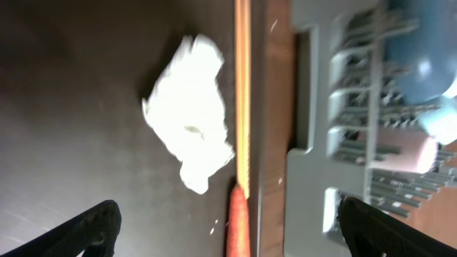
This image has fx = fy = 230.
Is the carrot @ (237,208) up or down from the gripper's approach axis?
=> Down.
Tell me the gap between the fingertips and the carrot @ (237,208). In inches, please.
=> 6.1 in.
